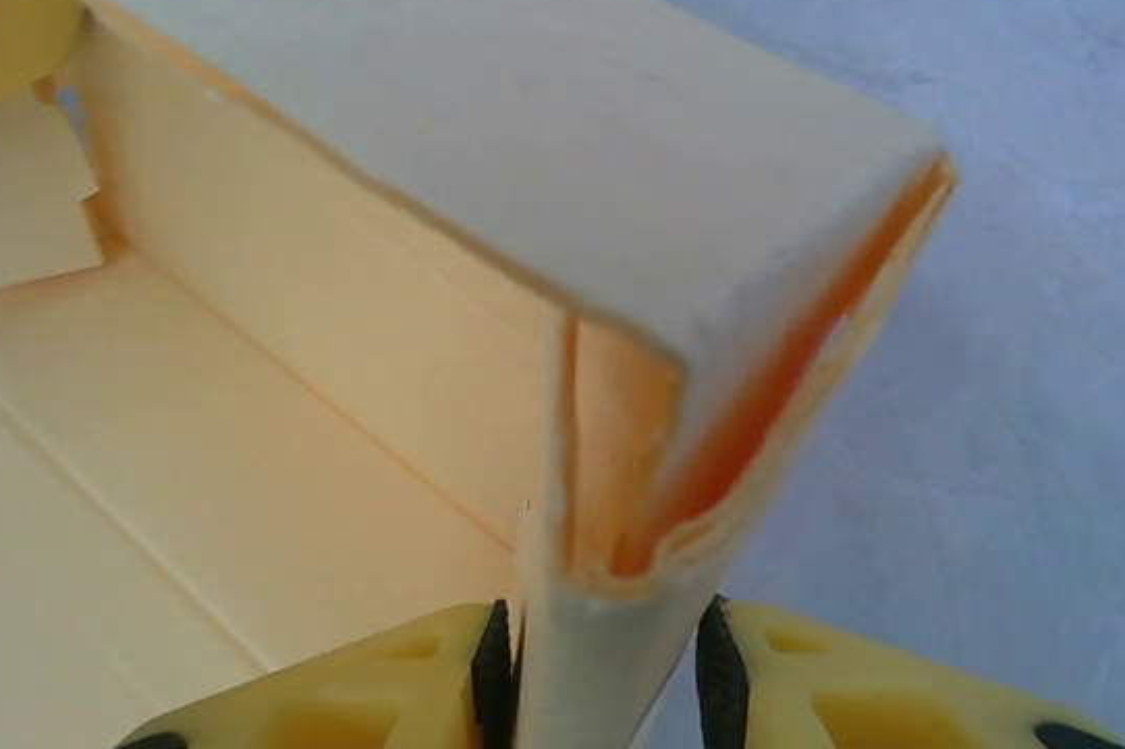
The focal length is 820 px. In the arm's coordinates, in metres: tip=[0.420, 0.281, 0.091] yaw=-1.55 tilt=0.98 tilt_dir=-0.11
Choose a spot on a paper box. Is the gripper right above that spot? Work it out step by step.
Paper box: pixel (455, 148)
Going straight down, the gripper lands at: (531, 704)
Offset right in the image ≈ -0.020 m
Offset up in the image ≈ 0.030 m
Image right, in the arm's axes = (cos(yaw), sin(yaw)) = (cos(-1.55), sin(-1.55)) = (0.021, -1.000)
Image up, in the arm's axes = (-sin(yaw), cos(yaw)) = (1.000, 0.021)
Move = offset right × image right + offset up × image up = -0.020 × (0.021, -1.000) + 0.030 × (1.000, 0.021) = (0.030, 0.021) m
New position = tip + move = (0.420, 0.281) + (0.030, 0.021) = (0.450, 0.302) m
Distance to move = √(0.030² + 0.021²) = 0.037 m
Lined up (within 0.02 m)? 0.037 ≥ 0.02, so no
